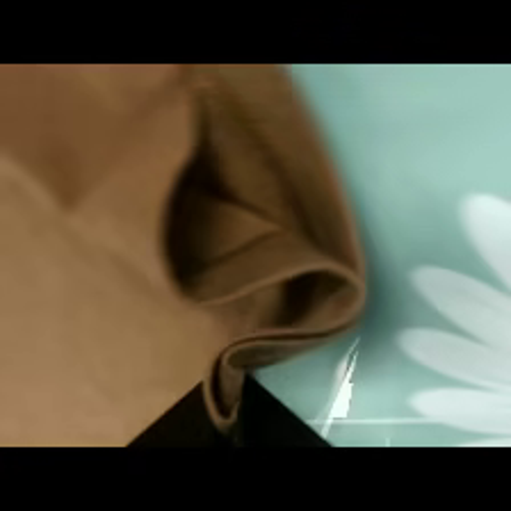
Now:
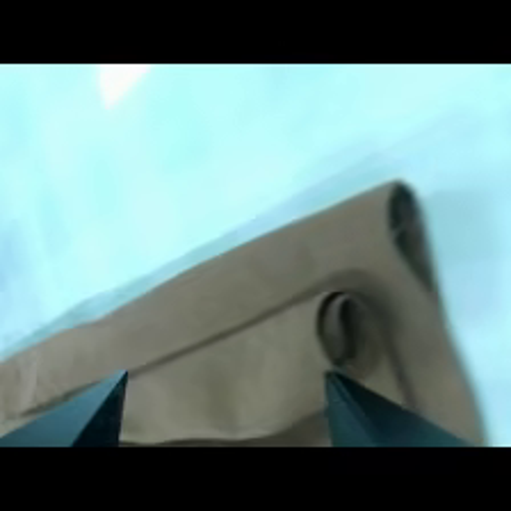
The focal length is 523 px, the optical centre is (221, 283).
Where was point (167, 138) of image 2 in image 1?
out of view
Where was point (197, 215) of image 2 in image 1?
out of view
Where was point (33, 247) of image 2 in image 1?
out of view
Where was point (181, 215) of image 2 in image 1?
out of view
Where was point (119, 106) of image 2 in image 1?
out of view
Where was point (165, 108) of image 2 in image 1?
out of view
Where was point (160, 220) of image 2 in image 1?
out of view
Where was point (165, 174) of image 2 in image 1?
out of view
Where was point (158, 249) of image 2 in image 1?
out of view
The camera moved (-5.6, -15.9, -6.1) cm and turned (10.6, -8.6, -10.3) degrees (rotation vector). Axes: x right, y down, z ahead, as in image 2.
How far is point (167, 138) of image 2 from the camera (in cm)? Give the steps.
Match in image 1: out of view, so can't triangulate
Estimated depth: about 26.5 cm
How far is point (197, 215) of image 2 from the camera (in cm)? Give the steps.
Match in image 1: out of view, so can't triangulate
Estimated depth: about 26.4 cm
